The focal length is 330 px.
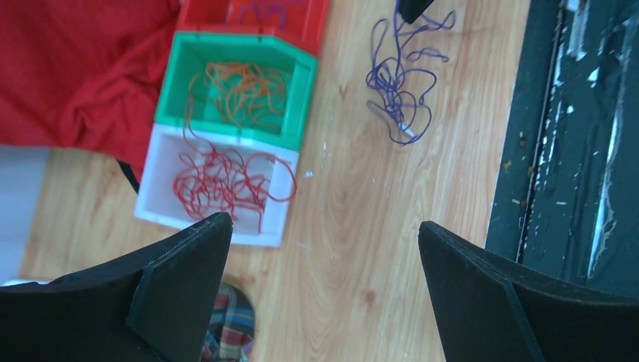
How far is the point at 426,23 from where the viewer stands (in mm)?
409

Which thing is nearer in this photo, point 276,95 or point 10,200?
point 276,95

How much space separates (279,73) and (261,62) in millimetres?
28

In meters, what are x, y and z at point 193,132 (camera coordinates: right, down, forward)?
(-0.159, -0.062, 0.390)

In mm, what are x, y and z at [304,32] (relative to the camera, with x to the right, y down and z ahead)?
(-26, -188, 402)

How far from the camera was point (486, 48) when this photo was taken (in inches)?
15.24

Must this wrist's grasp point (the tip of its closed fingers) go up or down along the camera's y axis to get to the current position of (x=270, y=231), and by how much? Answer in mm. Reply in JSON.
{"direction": "down", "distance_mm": 38}

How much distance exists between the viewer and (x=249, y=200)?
0.441 meters

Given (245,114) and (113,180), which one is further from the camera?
(113,180)

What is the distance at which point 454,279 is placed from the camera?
4.17 inches

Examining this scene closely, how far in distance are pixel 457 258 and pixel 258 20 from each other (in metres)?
0.471

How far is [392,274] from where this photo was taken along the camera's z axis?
391mm

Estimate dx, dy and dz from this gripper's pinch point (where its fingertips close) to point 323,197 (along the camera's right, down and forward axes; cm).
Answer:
(-0.1, -0.2, 27.3)

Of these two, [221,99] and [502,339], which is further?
[221,99]

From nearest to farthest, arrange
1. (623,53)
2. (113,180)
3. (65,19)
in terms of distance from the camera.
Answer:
(623,53)
(65,19)
(113,180)

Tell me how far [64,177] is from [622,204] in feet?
2.554

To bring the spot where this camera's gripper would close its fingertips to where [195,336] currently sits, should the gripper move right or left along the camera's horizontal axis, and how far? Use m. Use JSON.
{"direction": "left", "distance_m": 0.045}

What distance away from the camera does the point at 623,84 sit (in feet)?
1.127

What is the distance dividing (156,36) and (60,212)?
33.5cm

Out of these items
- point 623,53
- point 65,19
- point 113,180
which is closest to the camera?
point 623,53

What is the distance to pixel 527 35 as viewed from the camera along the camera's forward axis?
379 millimetres

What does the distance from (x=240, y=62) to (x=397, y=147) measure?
0.778 ft

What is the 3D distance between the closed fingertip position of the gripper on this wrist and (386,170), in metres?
0.269

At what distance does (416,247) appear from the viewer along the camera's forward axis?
15.23 inches

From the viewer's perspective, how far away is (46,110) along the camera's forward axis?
0.453 m

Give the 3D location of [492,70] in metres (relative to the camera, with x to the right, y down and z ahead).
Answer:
(0.198, -0.135, 0.383)

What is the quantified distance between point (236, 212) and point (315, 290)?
0.488 ft
